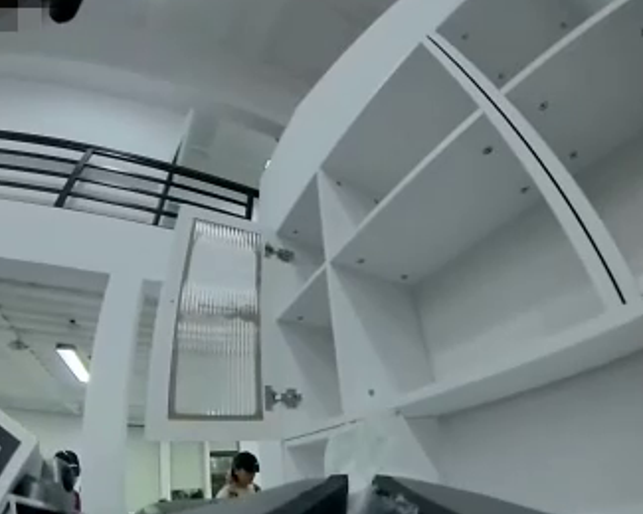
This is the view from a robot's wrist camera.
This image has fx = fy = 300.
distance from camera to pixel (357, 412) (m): 0.449
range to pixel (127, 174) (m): 2.622
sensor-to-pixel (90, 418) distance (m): 1.288
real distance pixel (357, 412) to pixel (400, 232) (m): 0.345
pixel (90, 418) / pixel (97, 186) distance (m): 1.988
